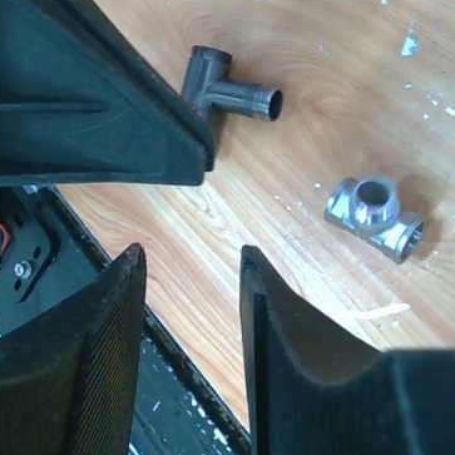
Is a finger opening of 3 inches wide enough for the fitting at pixel (364, 209)? -> yes
Identify the direction, left or right, in which the fitting at pixel (364, 209) must move to be horizontally centred in the picture. -> left
